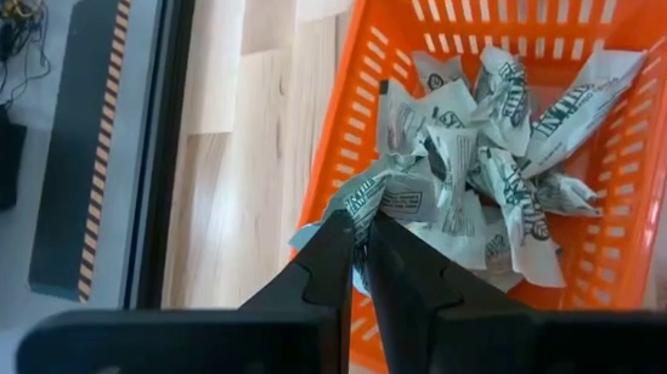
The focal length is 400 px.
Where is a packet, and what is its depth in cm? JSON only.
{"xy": [570, 120], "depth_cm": 14.9}
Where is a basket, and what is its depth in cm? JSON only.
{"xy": [552, 13], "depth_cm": 14.7}
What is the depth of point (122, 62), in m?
1.73
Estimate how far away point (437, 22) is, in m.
0.17
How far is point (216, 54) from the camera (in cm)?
28.6
